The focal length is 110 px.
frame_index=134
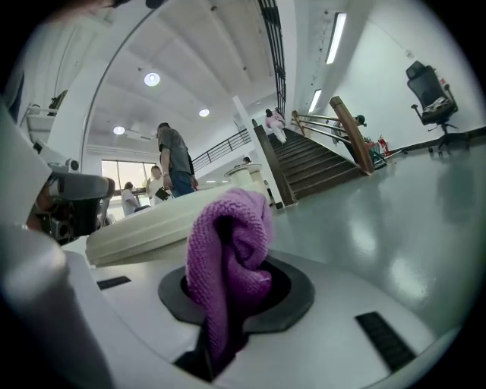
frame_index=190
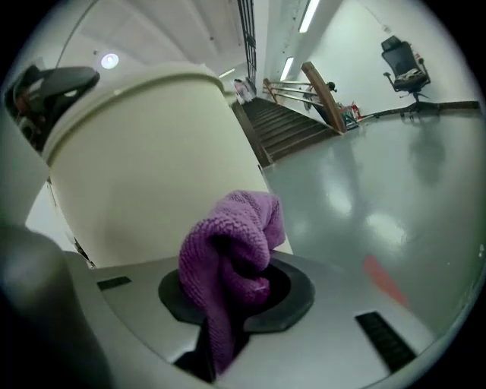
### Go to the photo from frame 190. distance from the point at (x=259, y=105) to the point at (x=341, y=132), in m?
About 3.08m, straight-line.

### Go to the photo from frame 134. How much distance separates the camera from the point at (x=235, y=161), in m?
Maybe 6.14m.

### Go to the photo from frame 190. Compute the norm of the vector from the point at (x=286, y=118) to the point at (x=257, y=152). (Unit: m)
I'd say 1.43m.

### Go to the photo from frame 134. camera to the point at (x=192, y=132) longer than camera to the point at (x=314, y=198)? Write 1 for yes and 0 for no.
1

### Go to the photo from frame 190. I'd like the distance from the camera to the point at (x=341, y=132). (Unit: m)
1.29m, roughly.

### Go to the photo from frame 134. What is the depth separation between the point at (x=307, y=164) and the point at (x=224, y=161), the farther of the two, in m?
Close to 4.07m.

